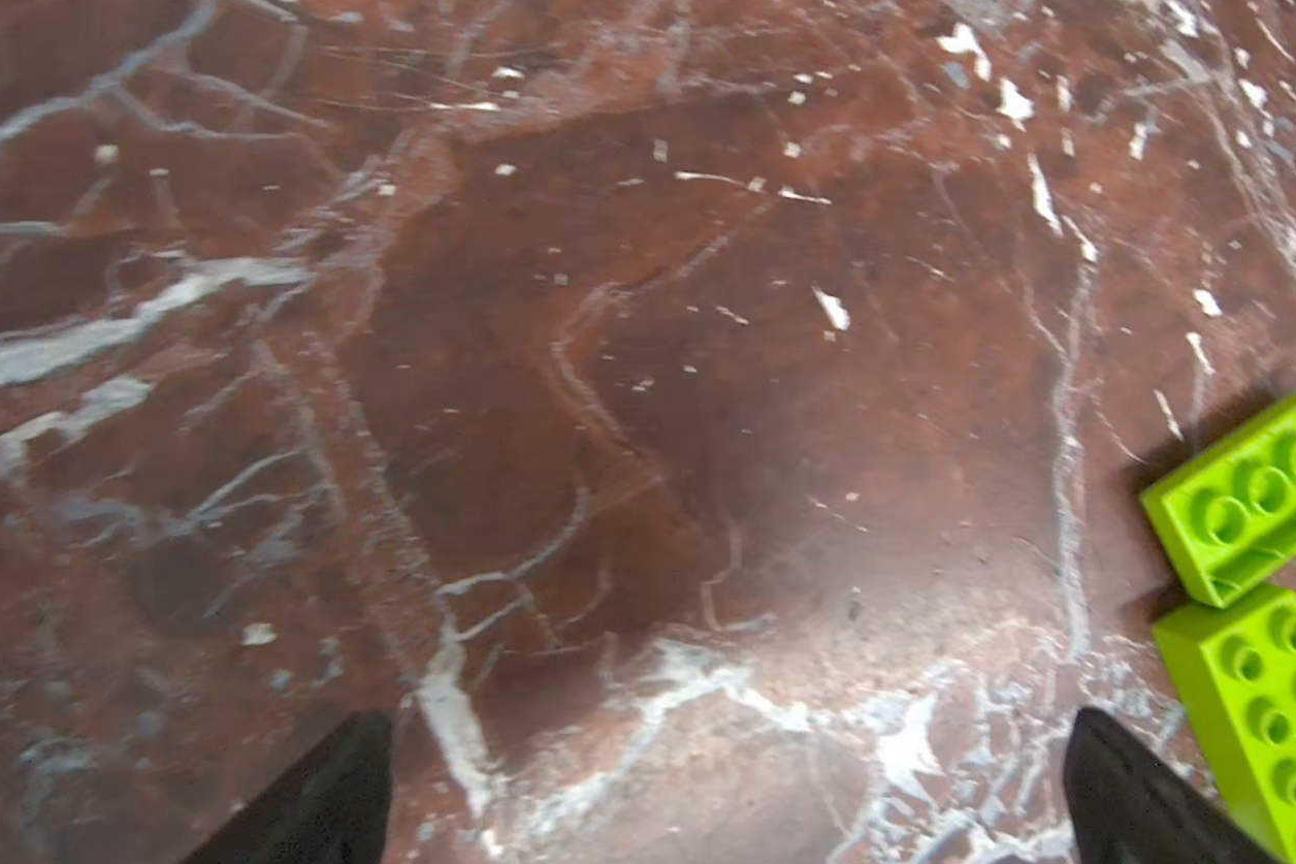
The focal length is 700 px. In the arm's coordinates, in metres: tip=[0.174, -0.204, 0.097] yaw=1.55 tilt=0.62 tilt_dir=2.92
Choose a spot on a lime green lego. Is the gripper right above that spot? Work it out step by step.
Lime green lego: at (1249, 669)
Spot straight below the gripper: (669, 617)
Gap right in the image ~ 0.149 m
Gap up in the image ~ -0.013 m
Image right, in the arm's axes = (cos(yaw), sin(yaw)) = (cos(1.55), sin(1.55)) = (0.021, 1.000)
Image up, in the arm's axes = (-sin(yaw), cos(yaw)) = (-1.000, 0.021)
Move = gap right * image right + gap up * image up = 0.149 * (0.021, 1.000) + (-0.013) * (-1.000, 0.021) = (0.016, 0.149) m
Target = tip + move = (0.174, -0.204) + (0.016, 0.149) = (0.190, -0.055) m
Distance to move = sqrt(0.016**2 + 0.149**2) = 0.150 m
Lined up (within 0.02 m)? 0.150 >= 0.02, so no
